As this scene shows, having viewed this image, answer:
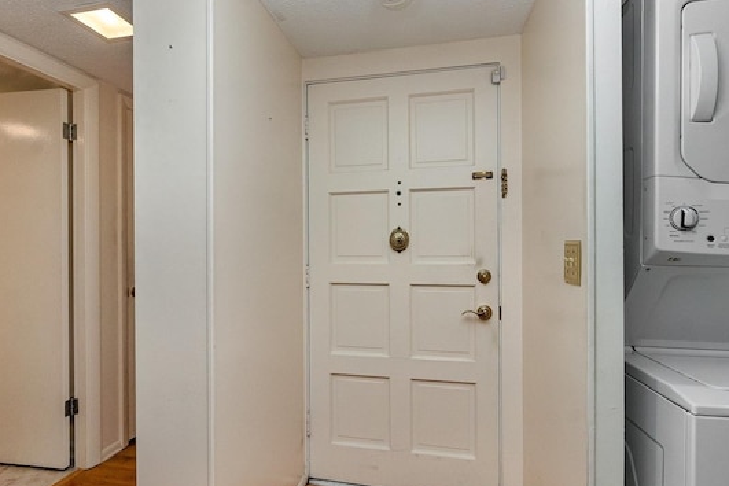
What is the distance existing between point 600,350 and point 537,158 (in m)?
0.84

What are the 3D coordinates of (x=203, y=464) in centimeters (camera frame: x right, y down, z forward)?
(-51, 71, 121)

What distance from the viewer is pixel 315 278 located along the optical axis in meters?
2.07

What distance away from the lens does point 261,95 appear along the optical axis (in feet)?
5.22

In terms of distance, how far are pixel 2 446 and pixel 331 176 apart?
8.05 ft

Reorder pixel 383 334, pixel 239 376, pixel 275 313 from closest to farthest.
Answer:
pixel 239 376, pixel 275 313, pixel 383 334

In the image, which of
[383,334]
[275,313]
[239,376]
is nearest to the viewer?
[239,376]

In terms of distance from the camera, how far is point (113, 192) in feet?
7.82

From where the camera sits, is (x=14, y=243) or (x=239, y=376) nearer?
(x=239, y=376)

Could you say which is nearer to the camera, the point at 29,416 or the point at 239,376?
the point at 239,376

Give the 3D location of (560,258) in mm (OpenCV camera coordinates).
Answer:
(657, 55, 1301)

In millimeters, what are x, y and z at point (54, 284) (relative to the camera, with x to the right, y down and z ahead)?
(-1749, 239, 2152)

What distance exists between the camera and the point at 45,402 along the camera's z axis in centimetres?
215

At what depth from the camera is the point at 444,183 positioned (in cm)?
194

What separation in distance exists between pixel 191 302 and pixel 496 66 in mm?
1719

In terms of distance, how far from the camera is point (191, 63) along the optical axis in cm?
124

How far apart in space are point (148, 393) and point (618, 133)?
5.32 feet

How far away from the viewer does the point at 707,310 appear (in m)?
1.24

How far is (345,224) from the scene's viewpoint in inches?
80.7

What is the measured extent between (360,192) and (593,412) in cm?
137

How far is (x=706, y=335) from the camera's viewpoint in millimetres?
1248

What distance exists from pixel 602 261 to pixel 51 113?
2.76 metres

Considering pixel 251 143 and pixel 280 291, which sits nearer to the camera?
pixel 251 143
